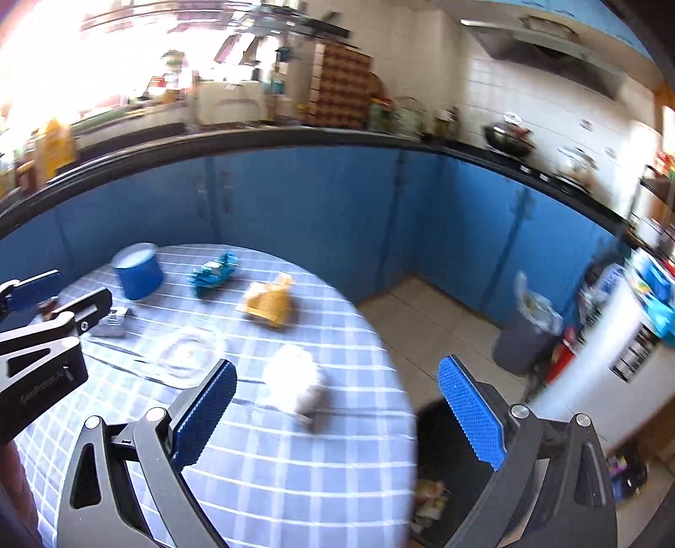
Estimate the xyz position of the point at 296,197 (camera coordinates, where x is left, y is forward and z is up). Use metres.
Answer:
(0.114, 0.704, 0.253)

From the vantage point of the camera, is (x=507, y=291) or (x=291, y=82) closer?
(x=291, y=82)

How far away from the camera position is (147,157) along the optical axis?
37.7 cm

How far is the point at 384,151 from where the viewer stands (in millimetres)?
839

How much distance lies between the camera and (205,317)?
28.7 centimetres

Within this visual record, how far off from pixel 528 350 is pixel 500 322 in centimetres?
32.6

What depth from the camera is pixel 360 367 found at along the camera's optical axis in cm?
25.4

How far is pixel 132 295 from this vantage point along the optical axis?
11.24 inches

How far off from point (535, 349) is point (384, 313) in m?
0.75

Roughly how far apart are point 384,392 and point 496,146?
1439 millimetres

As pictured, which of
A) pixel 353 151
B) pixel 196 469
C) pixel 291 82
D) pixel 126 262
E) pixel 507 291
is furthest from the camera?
pixel 507 291

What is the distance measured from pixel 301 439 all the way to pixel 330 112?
4.098 feet

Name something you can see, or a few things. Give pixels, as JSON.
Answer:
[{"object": "black bin", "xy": [447, 472]}]

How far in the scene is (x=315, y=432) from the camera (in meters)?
0.19

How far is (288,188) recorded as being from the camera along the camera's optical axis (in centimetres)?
66.8

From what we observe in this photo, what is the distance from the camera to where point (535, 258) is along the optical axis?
0.94 meters

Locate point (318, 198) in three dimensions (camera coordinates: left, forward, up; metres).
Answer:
(0.056, 0.757, 0.268)

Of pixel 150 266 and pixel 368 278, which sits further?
pixel 368 278
